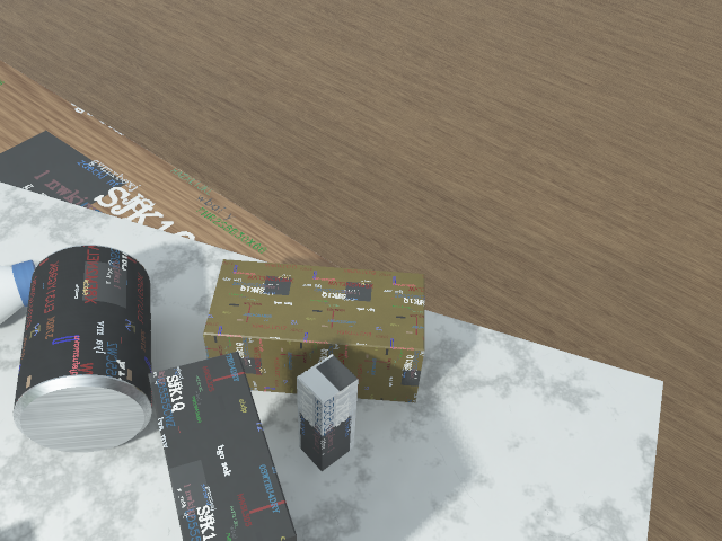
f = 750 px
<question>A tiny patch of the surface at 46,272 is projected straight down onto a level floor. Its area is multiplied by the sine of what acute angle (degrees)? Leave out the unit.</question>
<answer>57</answer>
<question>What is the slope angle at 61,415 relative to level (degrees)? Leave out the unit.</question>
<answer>90</answer>
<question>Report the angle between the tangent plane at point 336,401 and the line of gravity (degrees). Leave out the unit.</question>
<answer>1</answer>
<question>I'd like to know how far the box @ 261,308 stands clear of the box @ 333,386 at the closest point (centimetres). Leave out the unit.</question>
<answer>2</answer>
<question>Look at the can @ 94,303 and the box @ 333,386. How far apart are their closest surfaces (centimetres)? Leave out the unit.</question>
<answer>8</answer>
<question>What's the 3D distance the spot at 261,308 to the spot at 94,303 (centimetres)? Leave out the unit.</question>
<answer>10</answer>
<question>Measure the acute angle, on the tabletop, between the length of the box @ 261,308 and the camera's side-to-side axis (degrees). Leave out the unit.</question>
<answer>4</answer>
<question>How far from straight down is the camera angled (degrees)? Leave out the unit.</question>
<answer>44</answer>
